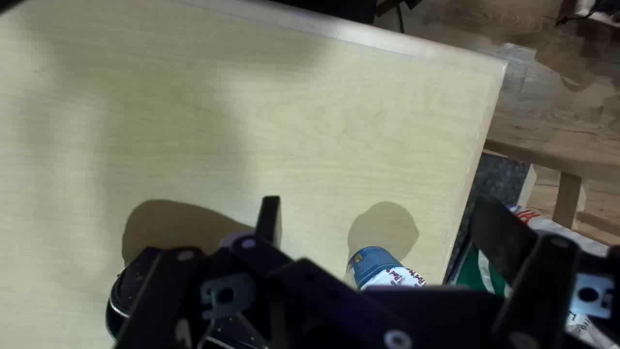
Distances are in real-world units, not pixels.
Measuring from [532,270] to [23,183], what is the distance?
50.8 cm

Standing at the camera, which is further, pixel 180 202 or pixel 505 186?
pixel 505 186

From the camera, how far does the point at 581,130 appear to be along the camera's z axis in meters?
1.441

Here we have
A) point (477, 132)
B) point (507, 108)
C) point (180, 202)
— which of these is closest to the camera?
point (180, 202)

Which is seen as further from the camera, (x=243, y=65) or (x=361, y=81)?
(x=361, y=81)

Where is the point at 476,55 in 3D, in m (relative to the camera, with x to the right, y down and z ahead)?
(0.216, -0.158, 0.466)

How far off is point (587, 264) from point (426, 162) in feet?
1.268

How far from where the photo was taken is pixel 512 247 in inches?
5.10

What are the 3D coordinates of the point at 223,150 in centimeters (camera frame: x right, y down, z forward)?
(-11.1, -3.2, 44.2)

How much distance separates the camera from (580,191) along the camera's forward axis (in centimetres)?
82.0

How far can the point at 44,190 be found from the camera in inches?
16.51

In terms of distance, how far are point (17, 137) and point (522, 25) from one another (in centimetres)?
150.1

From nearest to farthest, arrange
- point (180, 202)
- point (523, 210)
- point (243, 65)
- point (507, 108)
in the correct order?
point (243, 65), point (180, 202), point (523, 210), point (507, 108)

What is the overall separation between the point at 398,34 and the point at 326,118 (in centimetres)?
13.7

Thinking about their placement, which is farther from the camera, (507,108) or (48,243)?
(507,108)

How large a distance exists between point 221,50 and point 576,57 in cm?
149.2

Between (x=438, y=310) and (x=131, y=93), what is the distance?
1.376 ft

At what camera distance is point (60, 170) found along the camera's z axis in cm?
41.7

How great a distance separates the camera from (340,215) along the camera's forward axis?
0.490 m

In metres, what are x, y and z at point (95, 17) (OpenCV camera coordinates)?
(-0.234, -0.171, 0.384)

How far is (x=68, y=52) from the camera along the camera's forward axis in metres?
0.388

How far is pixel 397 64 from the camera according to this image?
45.2 cm

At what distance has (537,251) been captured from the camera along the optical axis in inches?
4.34
